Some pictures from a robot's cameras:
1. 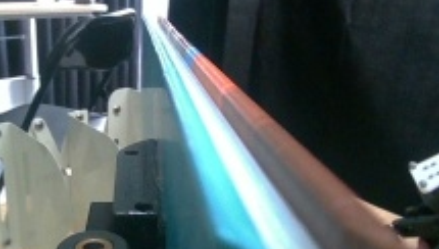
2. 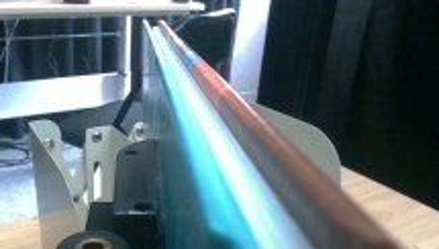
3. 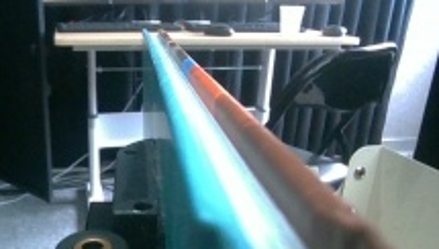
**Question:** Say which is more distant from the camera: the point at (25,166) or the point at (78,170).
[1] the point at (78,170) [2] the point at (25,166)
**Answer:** 1

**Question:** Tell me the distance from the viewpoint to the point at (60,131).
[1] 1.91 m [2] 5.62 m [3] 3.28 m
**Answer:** 1

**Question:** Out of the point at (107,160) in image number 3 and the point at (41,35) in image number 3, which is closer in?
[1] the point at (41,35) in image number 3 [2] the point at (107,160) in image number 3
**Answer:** 1

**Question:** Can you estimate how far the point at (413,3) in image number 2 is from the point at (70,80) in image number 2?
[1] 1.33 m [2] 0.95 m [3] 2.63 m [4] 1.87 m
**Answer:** 1

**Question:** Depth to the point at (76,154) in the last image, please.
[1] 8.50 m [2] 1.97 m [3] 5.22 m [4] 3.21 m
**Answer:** 2

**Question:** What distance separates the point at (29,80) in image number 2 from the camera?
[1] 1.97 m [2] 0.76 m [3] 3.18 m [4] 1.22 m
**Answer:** 1

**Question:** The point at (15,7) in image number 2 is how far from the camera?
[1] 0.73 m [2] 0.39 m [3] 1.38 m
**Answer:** 3

